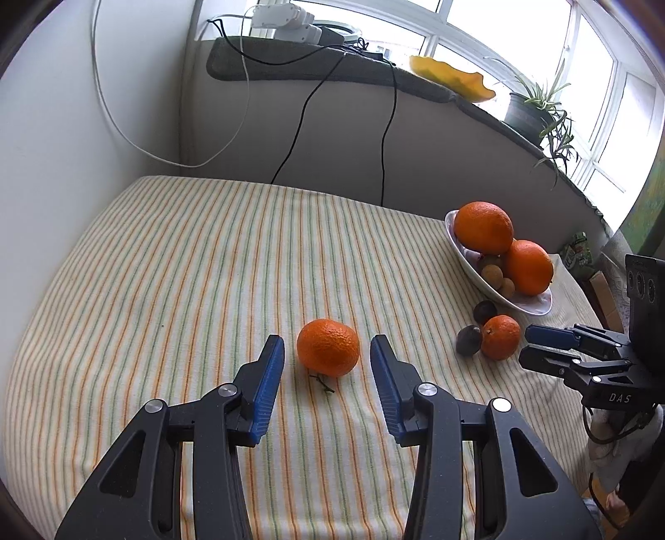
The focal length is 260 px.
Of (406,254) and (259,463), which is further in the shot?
(406,254)

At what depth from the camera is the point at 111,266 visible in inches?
6.02

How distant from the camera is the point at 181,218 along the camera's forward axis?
0.690ft

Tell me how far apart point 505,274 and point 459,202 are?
0.324 m

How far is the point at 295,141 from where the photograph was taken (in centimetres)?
37.8

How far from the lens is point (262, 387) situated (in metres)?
0.080

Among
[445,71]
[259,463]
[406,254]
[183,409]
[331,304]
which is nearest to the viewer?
[183,409]

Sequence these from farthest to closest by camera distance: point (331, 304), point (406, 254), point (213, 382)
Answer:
1. point (406, 254)
2. point (331, 304)
3. point (213, 382)

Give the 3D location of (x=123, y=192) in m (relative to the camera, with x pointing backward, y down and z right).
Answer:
(-0.217, -0.098, -0.240)

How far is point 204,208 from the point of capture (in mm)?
227

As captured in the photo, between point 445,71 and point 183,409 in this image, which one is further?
point 445,71

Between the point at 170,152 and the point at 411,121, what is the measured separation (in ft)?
1.395

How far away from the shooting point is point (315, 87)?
1.070 feet

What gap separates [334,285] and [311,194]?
0.137m

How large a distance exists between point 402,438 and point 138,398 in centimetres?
13.5

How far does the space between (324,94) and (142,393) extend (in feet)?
1.440

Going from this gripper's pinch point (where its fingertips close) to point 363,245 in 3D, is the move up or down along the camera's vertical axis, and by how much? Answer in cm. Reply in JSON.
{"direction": "up", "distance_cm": 6.4}

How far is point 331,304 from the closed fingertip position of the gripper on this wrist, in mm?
59

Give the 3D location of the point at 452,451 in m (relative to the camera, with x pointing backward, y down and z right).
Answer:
(-0.048, 0.045, 0.032)

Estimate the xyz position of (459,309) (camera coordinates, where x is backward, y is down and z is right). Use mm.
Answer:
(-218, 32, 125)

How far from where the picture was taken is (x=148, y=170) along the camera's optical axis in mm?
280

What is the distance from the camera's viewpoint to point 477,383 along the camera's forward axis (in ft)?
0.537

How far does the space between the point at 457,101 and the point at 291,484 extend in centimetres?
54.9

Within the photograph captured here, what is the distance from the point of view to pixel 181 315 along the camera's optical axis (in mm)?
148

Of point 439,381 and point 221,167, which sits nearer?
point 439,381

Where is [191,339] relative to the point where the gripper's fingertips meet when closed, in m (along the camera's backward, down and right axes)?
(-0.008, 0.005, -0.084)

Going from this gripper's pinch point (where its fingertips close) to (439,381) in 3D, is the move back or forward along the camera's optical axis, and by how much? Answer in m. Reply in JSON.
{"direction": "forward", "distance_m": 0.030}
